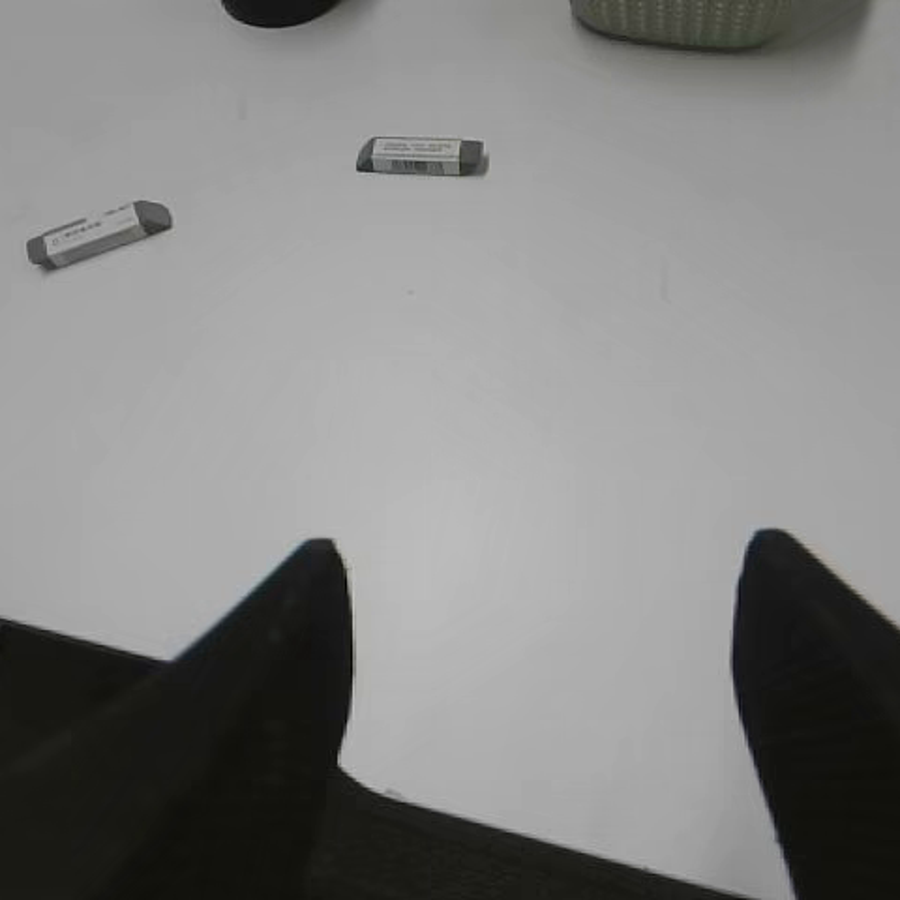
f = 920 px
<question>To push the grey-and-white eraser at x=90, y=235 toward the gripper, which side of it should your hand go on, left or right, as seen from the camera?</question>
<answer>Left.</answer>
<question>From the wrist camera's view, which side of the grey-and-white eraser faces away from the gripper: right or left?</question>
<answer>Left.</answer>
